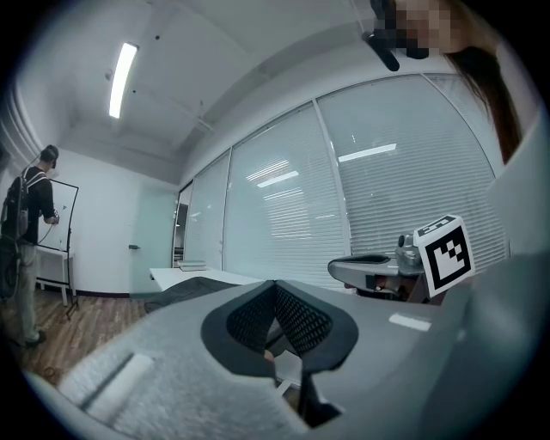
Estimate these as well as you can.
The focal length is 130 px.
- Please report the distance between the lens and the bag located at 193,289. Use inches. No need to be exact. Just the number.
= 17
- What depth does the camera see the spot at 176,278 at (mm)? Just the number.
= 719
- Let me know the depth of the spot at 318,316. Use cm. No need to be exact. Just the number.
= 6
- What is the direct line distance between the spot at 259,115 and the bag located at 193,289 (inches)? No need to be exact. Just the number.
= 72
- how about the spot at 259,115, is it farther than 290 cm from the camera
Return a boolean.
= false
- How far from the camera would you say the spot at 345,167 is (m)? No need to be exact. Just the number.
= 0.73
